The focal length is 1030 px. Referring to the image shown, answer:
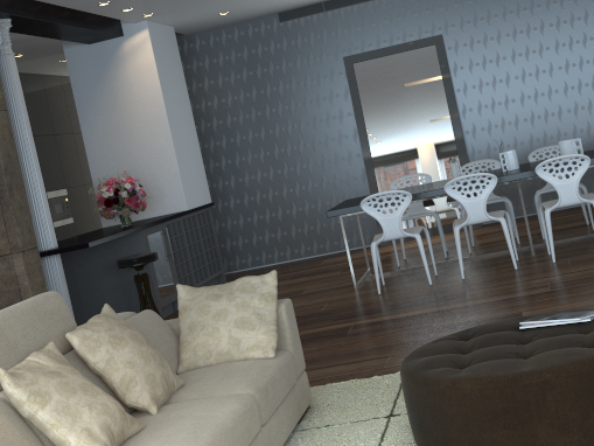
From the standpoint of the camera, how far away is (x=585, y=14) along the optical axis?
11738 millimetres

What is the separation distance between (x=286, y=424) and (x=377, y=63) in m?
8.09

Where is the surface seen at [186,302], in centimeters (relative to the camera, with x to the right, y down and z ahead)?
(-55, 39, 515)

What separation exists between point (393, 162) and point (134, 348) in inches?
323

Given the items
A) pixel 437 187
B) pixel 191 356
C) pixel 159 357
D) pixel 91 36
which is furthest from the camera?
pixel 91 36

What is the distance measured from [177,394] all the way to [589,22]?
8.75m

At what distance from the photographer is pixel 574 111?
1188 cm

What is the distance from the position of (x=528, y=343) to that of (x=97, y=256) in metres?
6.25

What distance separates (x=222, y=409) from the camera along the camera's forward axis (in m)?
4.07

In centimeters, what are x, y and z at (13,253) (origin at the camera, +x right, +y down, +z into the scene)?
(-198, 21, 725)

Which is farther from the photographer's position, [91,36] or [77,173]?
[77,173]

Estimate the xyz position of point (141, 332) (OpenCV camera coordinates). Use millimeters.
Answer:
(-727, 509, 4873)

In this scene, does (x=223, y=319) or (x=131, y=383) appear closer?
(x=131, y=383)

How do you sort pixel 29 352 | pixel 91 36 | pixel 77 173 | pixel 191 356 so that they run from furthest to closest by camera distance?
pixel 77 173
pixel 91 36
pixel 191 356
pixel 29 352

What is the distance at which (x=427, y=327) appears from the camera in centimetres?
680

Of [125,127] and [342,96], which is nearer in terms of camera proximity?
[125,127]

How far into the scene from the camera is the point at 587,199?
27.4ft

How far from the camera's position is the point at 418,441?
13.7 ft

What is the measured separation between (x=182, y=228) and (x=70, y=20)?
250 cm

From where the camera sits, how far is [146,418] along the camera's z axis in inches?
163

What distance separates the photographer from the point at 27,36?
10.3 metres

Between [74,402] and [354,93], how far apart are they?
355 inches
